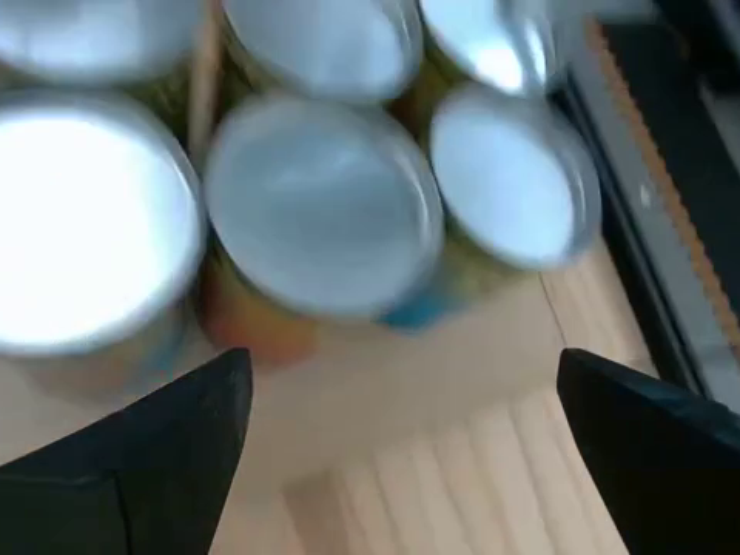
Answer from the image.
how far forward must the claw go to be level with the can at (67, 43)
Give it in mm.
52 millimetres
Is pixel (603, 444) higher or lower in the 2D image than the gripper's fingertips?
Lower
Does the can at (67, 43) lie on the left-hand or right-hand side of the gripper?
Left
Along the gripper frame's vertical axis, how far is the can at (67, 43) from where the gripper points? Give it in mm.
69 millimetres up
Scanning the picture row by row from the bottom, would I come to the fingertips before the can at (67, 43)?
Yes
